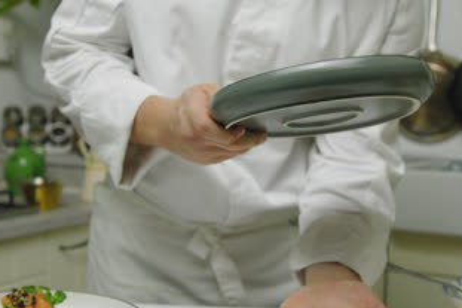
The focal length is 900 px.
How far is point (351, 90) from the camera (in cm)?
95.2
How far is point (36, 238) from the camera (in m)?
2.152
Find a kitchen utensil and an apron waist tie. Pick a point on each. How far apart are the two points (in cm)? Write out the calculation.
Kitchen utensil: pixel (324, 97), depth ≈ 96.7 cm
Apron waist tie: pixel (219, 264), depth ≈ 141.7 cm
Difference across the image ≈ 25.8 cm
Depth difference = 141.7 − 96.7 = 45.0 cm
Total distance = √(difference across the image² + depth difference²) = √(25.8² + 45.0²) = 51.9 cm
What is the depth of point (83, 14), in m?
1.365
